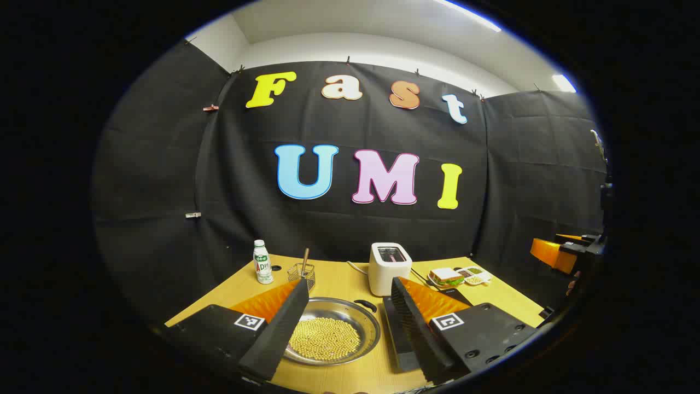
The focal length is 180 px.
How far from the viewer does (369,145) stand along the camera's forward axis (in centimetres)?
90.3

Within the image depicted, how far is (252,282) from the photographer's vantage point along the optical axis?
55.9 cm

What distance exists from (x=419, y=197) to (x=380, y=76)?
2.993ft

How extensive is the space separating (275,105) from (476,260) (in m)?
1.797

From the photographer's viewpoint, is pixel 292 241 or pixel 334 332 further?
pixel 292 241

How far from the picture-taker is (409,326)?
0.078 metres

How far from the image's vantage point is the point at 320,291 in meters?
0.572

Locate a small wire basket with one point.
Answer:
(302, 273)

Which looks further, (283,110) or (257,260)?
(283,110)

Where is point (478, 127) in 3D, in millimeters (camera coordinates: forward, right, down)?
(919, 946, -613)

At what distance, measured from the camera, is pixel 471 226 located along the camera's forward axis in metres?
0.988

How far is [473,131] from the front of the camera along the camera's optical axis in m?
0.919

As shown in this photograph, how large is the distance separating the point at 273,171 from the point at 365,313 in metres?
0.854

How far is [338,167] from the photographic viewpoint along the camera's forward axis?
90.8 cm

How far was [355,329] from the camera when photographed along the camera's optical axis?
0.358m

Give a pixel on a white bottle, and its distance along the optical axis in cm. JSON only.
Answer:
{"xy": [262, 262], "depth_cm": 55.5}

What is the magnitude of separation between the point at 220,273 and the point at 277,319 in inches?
43.94

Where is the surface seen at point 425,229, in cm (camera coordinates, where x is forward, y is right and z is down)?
(96.1, 45.4, 19.5)

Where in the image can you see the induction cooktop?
(399, 337)

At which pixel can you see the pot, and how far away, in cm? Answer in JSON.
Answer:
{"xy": [334, 331], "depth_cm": 34.5}

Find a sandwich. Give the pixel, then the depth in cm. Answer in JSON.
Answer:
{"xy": [447, 276], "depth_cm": 56.8}

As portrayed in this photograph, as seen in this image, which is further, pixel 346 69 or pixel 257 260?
pixel 346 69

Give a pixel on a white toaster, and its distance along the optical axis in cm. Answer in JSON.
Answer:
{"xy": [389, 267], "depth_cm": 51.9}
